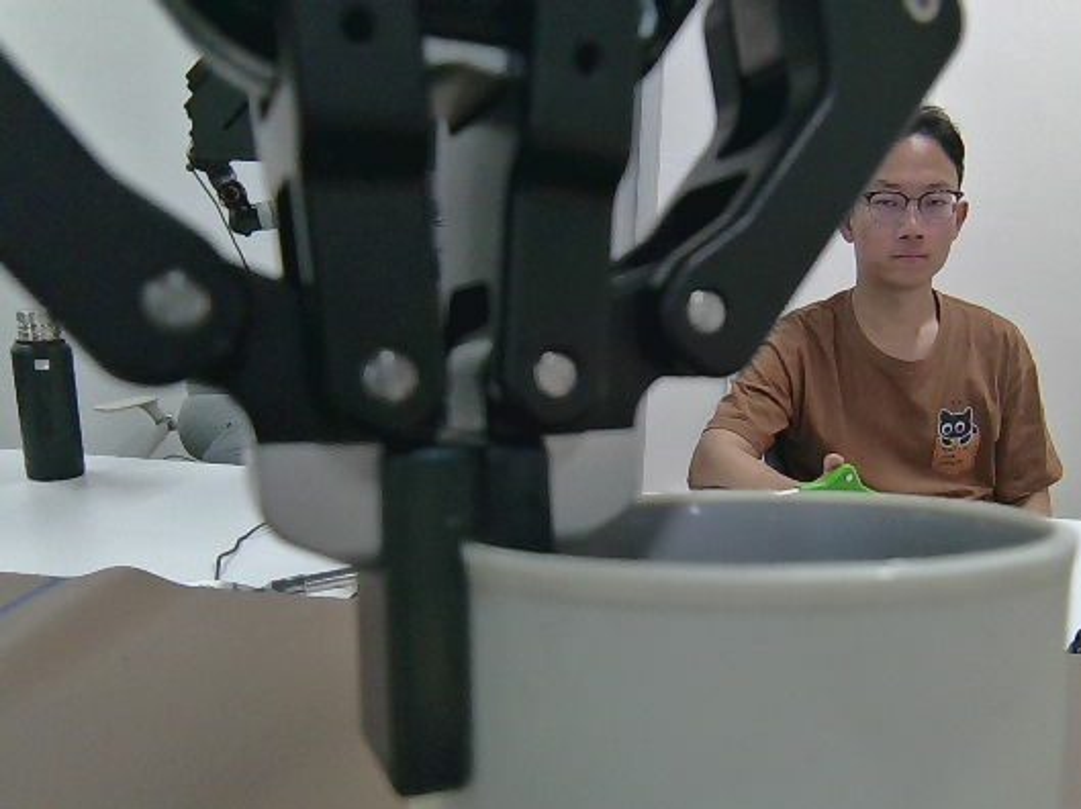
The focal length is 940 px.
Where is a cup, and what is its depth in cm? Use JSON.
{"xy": [769, 716], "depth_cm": 9.2}
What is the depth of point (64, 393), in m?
1.255
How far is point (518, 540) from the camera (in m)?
0.116
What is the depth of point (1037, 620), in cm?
10.8
